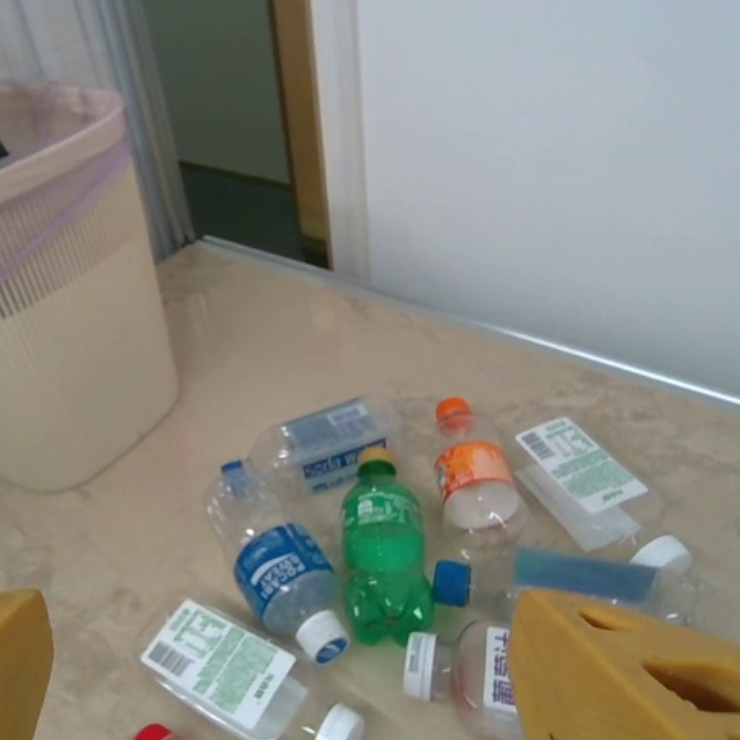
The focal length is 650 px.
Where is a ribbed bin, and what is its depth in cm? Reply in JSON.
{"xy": [26, 327], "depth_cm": 49.5}
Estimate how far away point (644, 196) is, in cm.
61.3
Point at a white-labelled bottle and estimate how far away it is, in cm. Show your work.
Position in the image: (222, 662)
Edge pixels: (228, 731), (279, 649)
Span in the image = √((279 − 228)² + (731 − 649)²) = 97 px
Real span ≈ 5.7 cm
Distance = focal length × real span ÷ span in the image = 650 × 5.7 ÷ 97 = 38.2 cm
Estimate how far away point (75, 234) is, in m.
0.495
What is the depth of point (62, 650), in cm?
48.4
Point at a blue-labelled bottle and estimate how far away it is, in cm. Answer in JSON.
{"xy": [280, 572], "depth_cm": 44.0}
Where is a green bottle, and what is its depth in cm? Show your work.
Position in the image: (386, 548)
Edge pixels: (341, 551), (424, 540)
Span in the image = √((424 − 341)² + (551 − 540)²) = 84 px
Real span ≈ 6.0 cm
Distance = focal length × real span ÷ span in the image = 650 × 6.0 ÷ 84 = 46.4 cm
